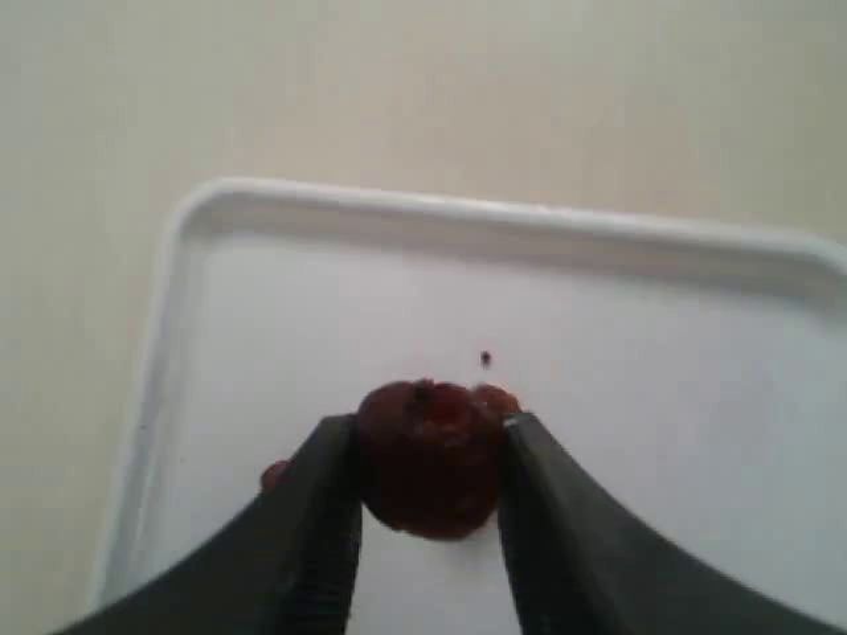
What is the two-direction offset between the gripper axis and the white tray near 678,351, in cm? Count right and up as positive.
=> [+9.0, -3.2]
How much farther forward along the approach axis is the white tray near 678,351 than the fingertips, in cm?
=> 11.1
